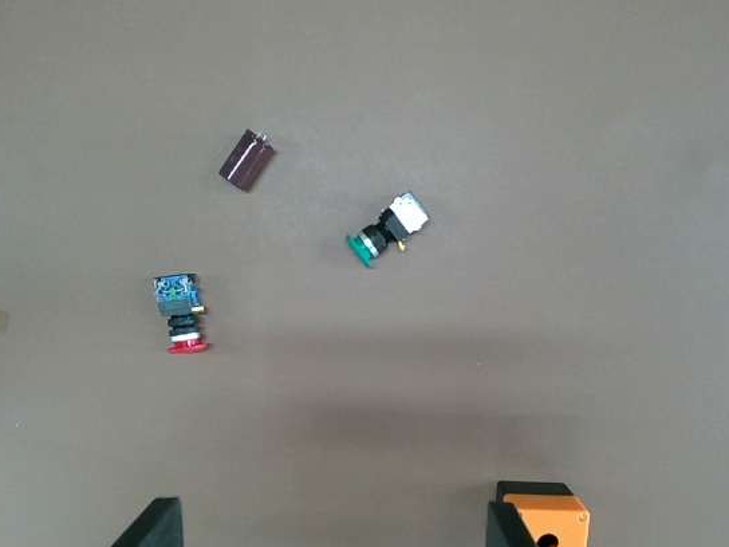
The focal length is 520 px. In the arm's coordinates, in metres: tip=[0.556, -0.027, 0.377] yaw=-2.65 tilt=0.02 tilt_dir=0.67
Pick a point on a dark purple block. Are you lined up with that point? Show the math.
Dark purple block: at (252, 153)
Spot straight below the gripper: (365, 337)
Error right in the image ≈ -0.104 m
Error up in the image ≈ 0.183 m
Image right, in the arm's axes = (cos(yaw), sin(yaw)) = (cos(-2.65), sin(-2.65)) = (-0.882, -0.472)
Image up, in the arm's axes = (-sin(yaw), cos(yaw)) = (0.472, -0.882)
Move = error right × image right + error up × image up = -0.104 × (-0.882, -0.472) + 0.183 × (0.472, -0.882) = (0.178, -0.112) m
Goal = tip + move = (0.556, -0.027) + (0.178, -0.112) = (0.734, -0.139) m
Distance to move = √(0.178² + (-0.112)²) = 0.210 m
Lined up (within 0.02 m)? 0.210 ≥ 0.02, so no
